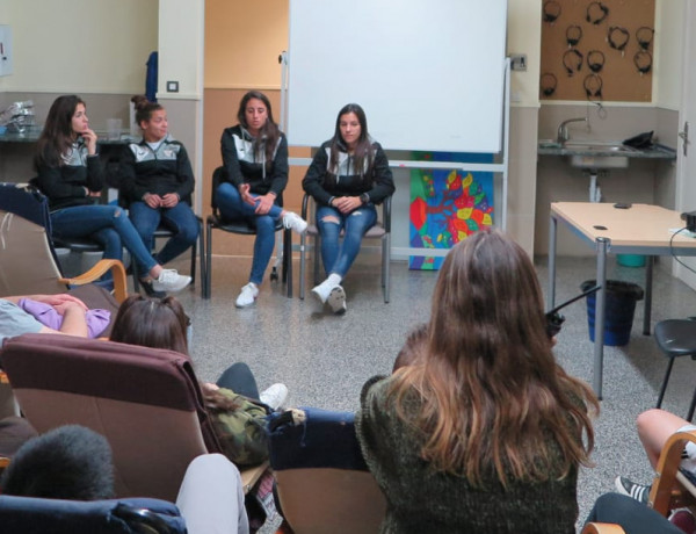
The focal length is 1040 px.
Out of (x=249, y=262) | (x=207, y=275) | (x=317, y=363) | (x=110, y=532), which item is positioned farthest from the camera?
(x=249, y=262)

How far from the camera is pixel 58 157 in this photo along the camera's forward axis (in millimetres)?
5766

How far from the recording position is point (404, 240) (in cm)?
749

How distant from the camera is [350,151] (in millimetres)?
6363

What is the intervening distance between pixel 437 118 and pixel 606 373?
8.51 feet

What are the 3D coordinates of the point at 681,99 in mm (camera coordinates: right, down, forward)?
(2272, -1142, 7109)

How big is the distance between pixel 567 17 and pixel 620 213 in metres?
2.92

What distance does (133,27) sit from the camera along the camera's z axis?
7.82 m

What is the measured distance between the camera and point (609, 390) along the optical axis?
4.56m

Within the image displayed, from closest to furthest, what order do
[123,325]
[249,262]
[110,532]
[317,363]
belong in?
[110,532] < [123,325] < [317,363] < [249,262]

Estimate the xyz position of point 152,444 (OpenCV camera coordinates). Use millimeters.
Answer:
(-433, 392, 2312)

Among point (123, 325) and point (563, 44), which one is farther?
point (563, 44)

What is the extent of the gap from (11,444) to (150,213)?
3.58 m

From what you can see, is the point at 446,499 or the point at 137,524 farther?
the point at 446,499

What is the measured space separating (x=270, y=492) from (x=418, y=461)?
0.89 m

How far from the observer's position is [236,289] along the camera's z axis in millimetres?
6457

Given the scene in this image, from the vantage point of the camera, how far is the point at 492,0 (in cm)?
680

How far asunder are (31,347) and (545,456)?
1134mm

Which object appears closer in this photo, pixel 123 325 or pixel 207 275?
pixel 123 325

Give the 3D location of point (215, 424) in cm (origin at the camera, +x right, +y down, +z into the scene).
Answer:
(-31, 37, 247)

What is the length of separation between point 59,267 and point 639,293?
279cm

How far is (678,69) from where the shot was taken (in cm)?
722

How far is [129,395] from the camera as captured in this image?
2.23 meters
